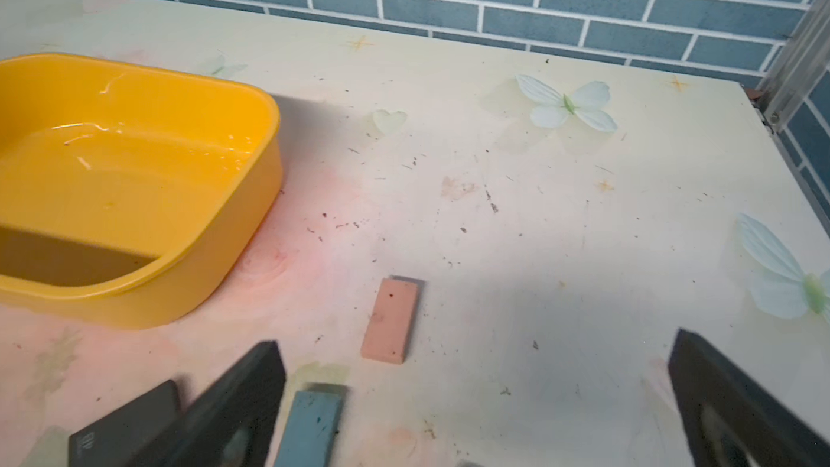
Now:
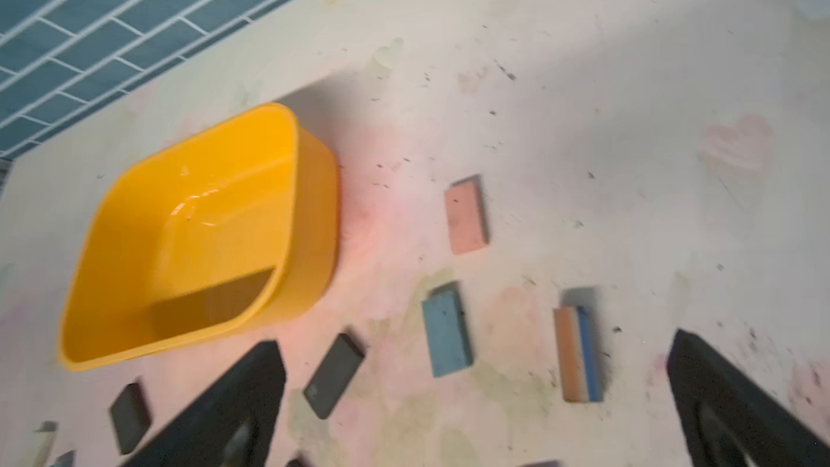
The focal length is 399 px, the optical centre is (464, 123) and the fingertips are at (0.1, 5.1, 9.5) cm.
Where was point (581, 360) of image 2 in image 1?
out of view
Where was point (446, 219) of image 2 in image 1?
[371, 309]
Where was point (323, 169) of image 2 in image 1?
[268, 185]
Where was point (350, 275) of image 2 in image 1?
[225, 314]
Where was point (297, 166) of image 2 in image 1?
[249, 168]
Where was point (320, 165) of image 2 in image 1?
[267, 179]
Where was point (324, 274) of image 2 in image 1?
[196, 297]
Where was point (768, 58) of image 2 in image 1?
[719, 323]
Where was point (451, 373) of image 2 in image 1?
out of view
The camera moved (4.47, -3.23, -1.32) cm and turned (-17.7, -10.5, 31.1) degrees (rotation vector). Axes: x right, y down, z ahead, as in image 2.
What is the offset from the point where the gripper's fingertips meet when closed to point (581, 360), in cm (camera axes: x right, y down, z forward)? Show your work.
Same point in image 1: out of view, so can't triangulate
Estimated depth ≈ 21.8 cm
Right of the camera ≈ 6.4 cm
Down from the camera ≈ 12.0 cm
From the fingertips = (right, down, depth) - fingertips = (6.4, 12.0, 21.8) - (0.1, 5.1, 9.5) = (6.3, 6.9, 12.3) cm
Between the fingers? no
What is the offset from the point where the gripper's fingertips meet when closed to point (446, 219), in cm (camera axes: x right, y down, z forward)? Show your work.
Same point in image 1: (371, 309)
Lens distortion: small, but non-square pixels can throw off triangulation
Estimated depth ≈ 30.0 cm
Right of the camera ≈ -1.3 cm
Down from the camera ≈ 6.7 cm
From the fingertips = (right, down, depth) - fingertips = (-1.3, 6.7, 30.0) - (0.1, 5.1, 9.5) = (-1.4, 1.6, 20.5) cm
Between the fingers? no
